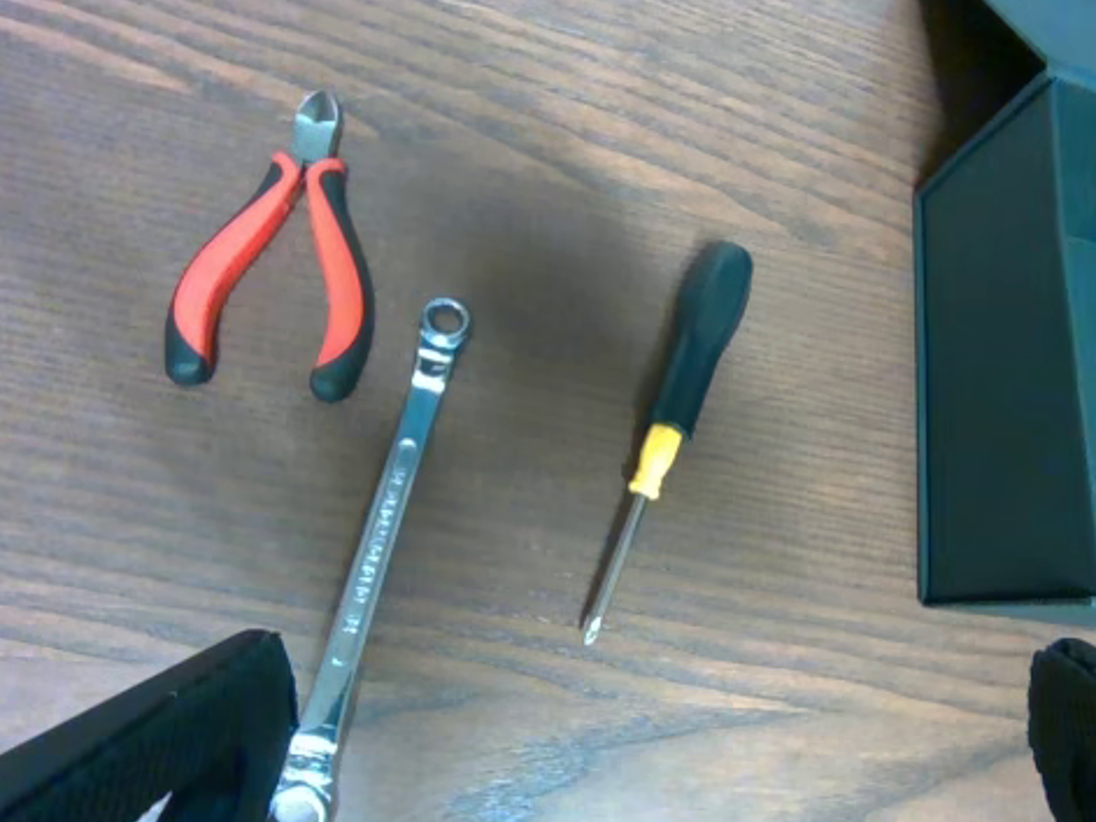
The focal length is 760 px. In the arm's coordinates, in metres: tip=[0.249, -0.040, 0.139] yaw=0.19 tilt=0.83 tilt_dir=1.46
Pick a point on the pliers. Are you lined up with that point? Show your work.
Pliers: pixel (222, 261)
Where the gripper would land, going straight down: (510, 669)
Error right in the image ~ -0.097 m
Error up in the image ~ 0.119 m
Image right, in the arm's axes = (cos(yaw), sin(yaw)) = (cos(0.19), sin(0.19)) = (0.982, 0.189)
Image up, in the arm's axes = (-sin(yaw), cos(yaw)) = (-0.189, 0.982)
Move = error right * image right + error up * image up = -0.097 * (0.982, 0.189) + 0.119 * (-0.189, 0.982) = (-0.118, 0.099) m
New position = tip + move = (0.249, -0.040) + (-0.118, 0.099) = (0.131, 0.059) m
Length of the move = sqrt((-0.118)**2 + 0.099**2) = 0.154 m
Lined up (within 0.02 m)? 0.154 >= 0.02, so no
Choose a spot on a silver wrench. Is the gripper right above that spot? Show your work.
Silver wrench: pixel (315, 767)
Where the gripper would land, going straight down: (510, 669)
Error right in the image ~ -0.052 m
Error up in the image ~ -0.026 m
Image right, in the arm's axes = (cos(yaw), sin(yaw)) = (cos(0.19), sin(0.19)) = (0.982, 0.189)
Image up, in the arm's axes = (-sin(yaw), cos(yaw)) = (-0.189, 0.982)
Move = error right * image right + error up * image up = -0.052 * (0.982, 0.189) + (-0.026) * (-0.189, 0.982) = (-0.046, -0.035) m
New position = tip + move = (0.249, -0.040) + (-0.046, -0.035) = (0.203, -0.075) m
Length of the move = sqrt((-0.046)**2 + (-0.035)**2) = 0.058 m
Lined up (within 0.02 m)? 0.058 >= 0.02, so no
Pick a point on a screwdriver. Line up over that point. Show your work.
Screwdriver: pixel (717, 285)
Where the gripper would land, going straight down: (510, 669)
Error right in the image ~ 0.062 m
Error up in the image ~ 0.131 m
Image right, in the arm's axes = (cos(yaw), sin(yaw)) = (cos(0.19), sin(0.19)) = (0.982, 0.189)
Image up, in the arm's axes = (-sin(yaw), cos(yaw)) = (-0.189, 0.982)
Move = error right * image right + error up * image up = 0.062 * (0.982, 0.189) + 0.131 * (-0.189, 0.982) = (0.036, 0.140) m
New position = tip + move = (0.249, -0.040) + (0.036, 0.140) = (0.285, 0.100) m
Length of the move = sqrt(0.036**2 + 0.140**2) = 0.145 m
Lined up to begin with (within 0.02 m)? 0.145 >= 0.02, so no
